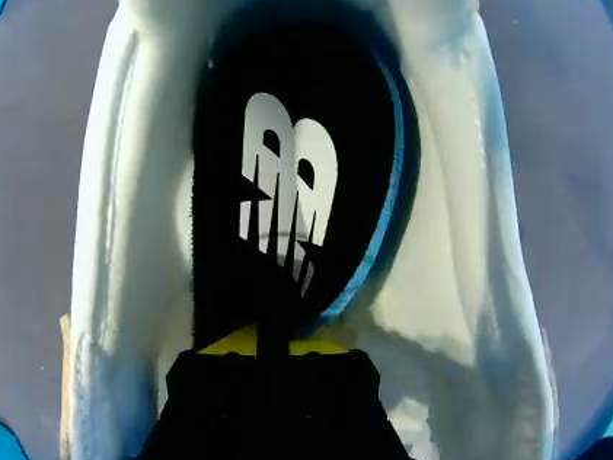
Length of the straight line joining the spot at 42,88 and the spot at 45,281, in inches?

4.8 in

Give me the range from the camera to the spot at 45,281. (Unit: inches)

5.3 in

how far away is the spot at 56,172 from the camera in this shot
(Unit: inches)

5.1 in

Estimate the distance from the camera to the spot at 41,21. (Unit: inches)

4.7 in

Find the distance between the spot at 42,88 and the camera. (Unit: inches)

4.9 in

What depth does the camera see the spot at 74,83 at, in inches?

4.9 in

